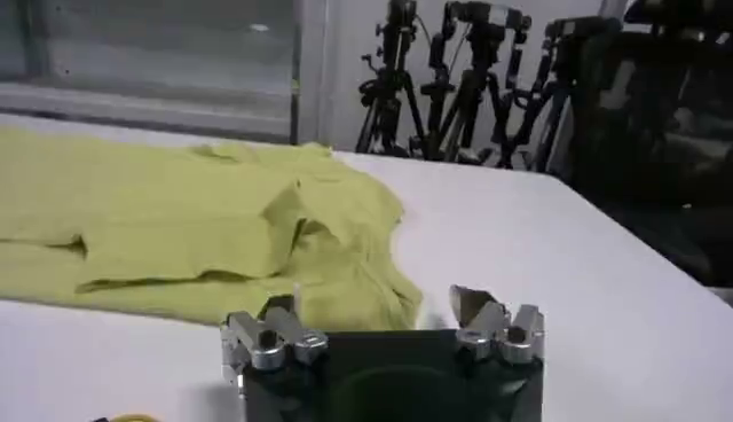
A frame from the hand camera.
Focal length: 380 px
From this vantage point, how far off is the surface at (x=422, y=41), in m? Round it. 1.40 m.
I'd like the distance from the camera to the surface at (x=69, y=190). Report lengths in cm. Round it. 34 cm.
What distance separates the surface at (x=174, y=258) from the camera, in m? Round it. 0.26 m.
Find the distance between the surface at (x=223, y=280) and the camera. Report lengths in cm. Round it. 26 cm.
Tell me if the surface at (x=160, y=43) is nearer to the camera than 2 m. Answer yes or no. Yes.
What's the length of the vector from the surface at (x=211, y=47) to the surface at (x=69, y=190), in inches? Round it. 43 in.
